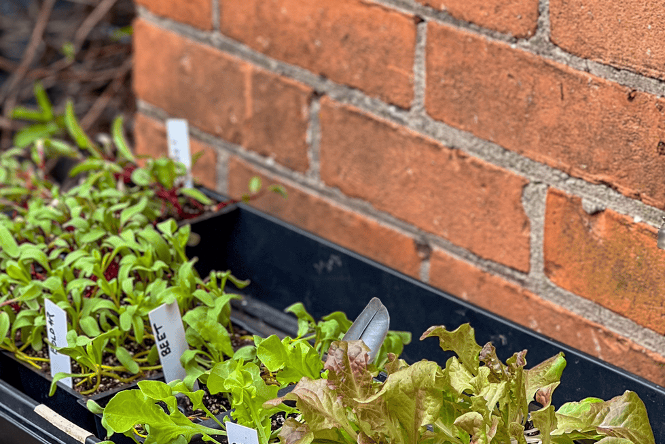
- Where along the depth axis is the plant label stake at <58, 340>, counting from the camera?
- The distance from the camera to the plant label stake at <58, 340> is 130 centimeters.
